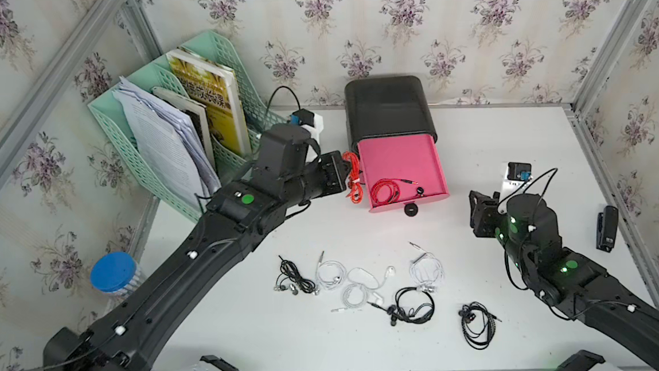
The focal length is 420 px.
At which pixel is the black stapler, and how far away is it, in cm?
(607, 220), 95.4 cm
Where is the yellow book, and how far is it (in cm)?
(214, 85), 93.5 cm
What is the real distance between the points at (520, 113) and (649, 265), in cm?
50.0
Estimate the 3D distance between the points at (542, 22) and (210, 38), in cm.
83.7
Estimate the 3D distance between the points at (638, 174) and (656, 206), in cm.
10.1
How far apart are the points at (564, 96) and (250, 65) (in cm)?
92.6
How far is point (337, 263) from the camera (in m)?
0.919
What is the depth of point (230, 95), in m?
0.941
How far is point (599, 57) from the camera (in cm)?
113.9
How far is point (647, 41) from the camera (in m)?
0.998
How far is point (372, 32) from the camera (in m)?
1.091
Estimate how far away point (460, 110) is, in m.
1.246
